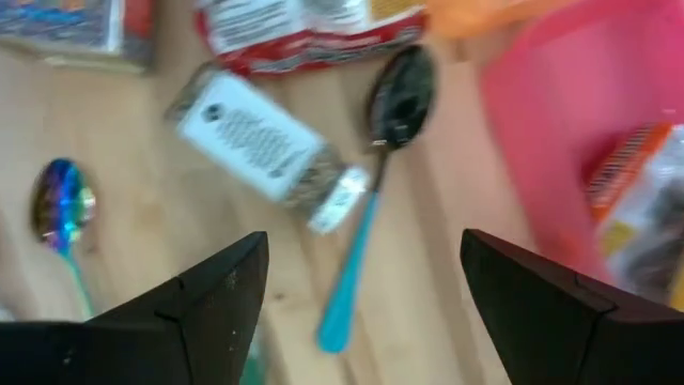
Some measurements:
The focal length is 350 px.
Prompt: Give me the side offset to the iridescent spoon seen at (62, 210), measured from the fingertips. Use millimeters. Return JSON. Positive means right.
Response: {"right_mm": -171}

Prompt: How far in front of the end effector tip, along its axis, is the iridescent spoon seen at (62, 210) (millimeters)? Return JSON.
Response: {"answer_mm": 85}

